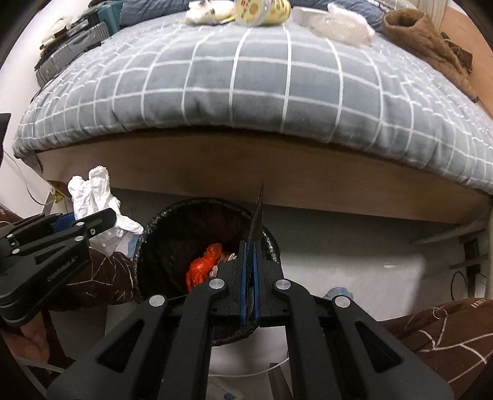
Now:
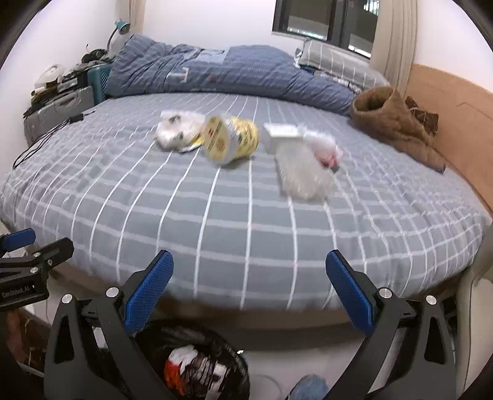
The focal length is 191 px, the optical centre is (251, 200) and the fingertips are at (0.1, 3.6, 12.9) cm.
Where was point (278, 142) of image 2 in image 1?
[310, 16]
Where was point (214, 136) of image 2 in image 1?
[247, 4]
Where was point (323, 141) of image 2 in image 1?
[354, 18]
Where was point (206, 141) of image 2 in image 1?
[238, 12]
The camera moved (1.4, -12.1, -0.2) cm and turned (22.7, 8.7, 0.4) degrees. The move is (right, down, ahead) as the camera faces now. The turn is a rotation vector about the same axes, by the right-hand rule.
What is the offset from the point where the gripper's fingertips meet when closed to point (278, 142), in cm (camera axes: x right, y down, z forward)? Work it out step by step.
Match in image 1: (310, 16)
Lens distortion: too large to triangulate
Estimated depth ≈ 34.0 cm
Right of the camera ≈ 5.1 cm
Down from the camera ≈ -10.8 cm
Offset = (right, down, depth) - fingertips = (5.1, -10.8, 34.0) - (0.1, 3.6, 12.9) = (5.0, -14.4, 21.1) cm
Between the fingers? no
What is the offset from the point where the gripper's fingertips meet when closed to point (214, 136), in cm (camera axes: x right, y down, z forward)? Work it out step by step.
Match in image 1: (247, 4)
Lens distortion: too large to triangulate
Estimated depth ≈ 28.8 cm
Right of the camera ≈ -5.8 cm
Down from the camera ≈ -10.2 cm
Offset = (right, down, depth) - fingertips = (-5.8, -10.2, 28.8) - (0.1, 3.6, 12.9) = (-5.9, -13.8, 15.9) cm
Between the fingers? no
